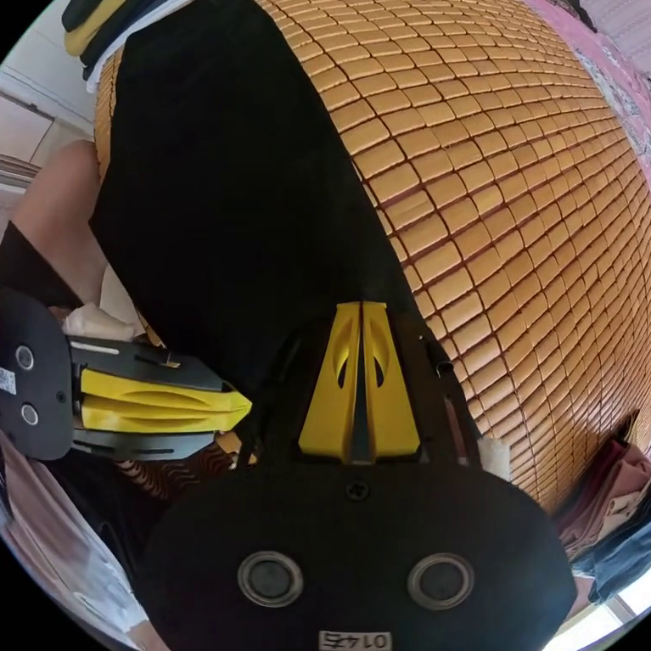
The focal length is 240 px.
3D distance between the spot at pixel (390, 225) and the spot at pixel (392, 192): 2.6 cm
the spot at pixel (252, 171) depth value: 14.8 cm
the spot at pixel (390, 225) depth (from camera): 16.1 cm
camera-to-spot at pixel (158, 231) distance: 15.7 cm
